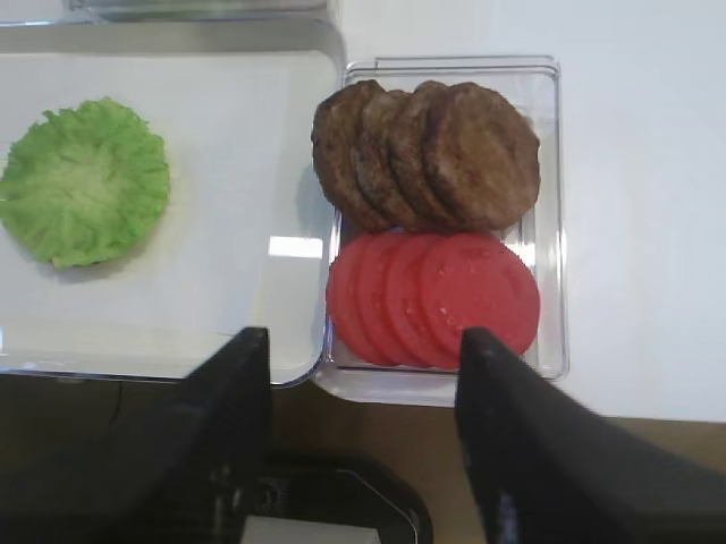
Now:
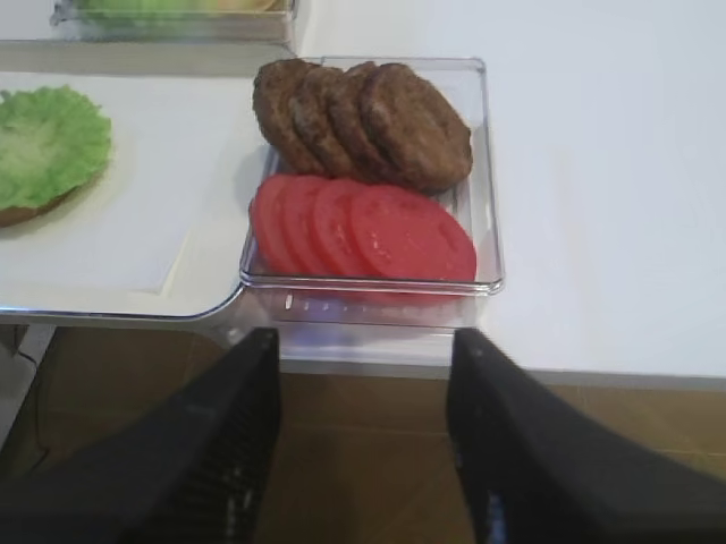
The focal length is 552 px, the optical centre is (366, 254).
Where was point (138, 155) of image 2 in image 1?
[196, 171]
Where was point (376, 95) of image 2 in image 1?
[441, 148]
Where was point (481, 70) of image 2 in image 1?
[555, 76]
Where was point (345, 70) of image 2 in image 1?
[404, 96]
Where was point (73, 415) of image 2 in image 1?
hidden
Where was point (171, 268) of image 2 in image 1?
[254, 311]
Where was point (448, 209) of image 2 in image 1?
[512, 237]
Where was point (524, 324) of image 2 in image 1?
[581, 366]
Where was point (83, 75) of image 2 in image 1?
[114, 55]
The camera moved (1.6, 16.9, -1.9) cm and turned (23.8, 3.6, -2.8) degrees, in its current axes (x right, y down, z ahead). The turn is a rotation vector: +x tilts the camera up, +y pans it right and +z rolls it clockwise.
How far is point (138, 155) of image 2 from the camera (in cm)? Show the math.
Same point in image 1: (196, 171)
Lens distortion: small
Without the rotation = (196, 171) rotated by (-23.8, -3.6, 2.8) degrees = (151, 396)
Shift in y = 396 - 155 = 241 px
Pixels from centre = 396 - 254 = 142 px
Depth = (focal length · move down - pixels from centre · move ahead) / shift = (552 · 16.9 - 142 · (-1.9)) / 241 = (9328.8 - (-269.8)) / 241 = 9598.6 / 241 = 39.8 cm
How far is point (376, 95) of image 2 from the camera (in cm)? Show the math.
Same point in image 1: (441, 148)
Lens distortion: small
Without the rotation = (441, 148) rotated by (-23.8, -3.6, 2.8) degrees = (405, 384)
Shift in y = 384 - 95 = 289 px
Pixels from centre = 384 - 254 = 130 px
Depth = (focal length · move down - pixels from centre · move ahead) / shift = (552 · 16.9 - 130 · (-1.9)) / 289 = (9328.8 - (-247)) / 289 = 9575.8 / 289 = 33.1 cm
